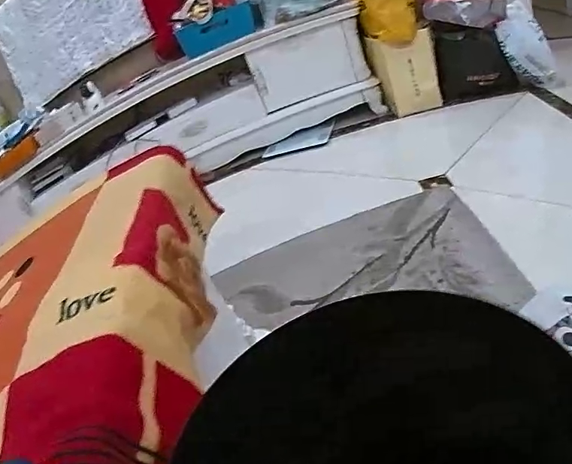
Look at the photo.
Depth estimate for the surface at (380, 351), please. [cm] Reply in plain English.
Somewhere near 24.4cm.
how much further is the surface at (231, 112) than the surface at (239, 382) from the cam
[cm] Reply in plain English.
The surface at (231, 112) is farther by 153.7cm.
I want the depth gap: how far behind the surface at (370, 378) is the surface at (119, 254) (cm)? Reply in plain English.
12.1cm farther.
